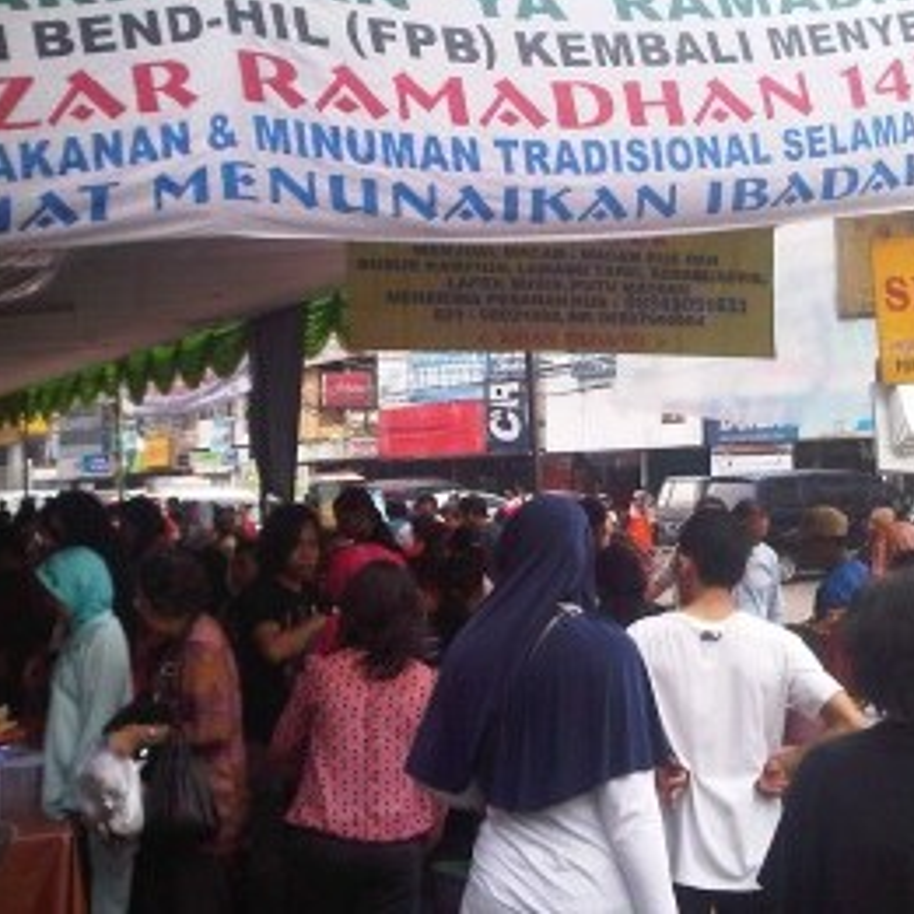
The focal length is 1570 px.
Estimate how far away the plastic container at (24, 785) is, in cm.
543.4
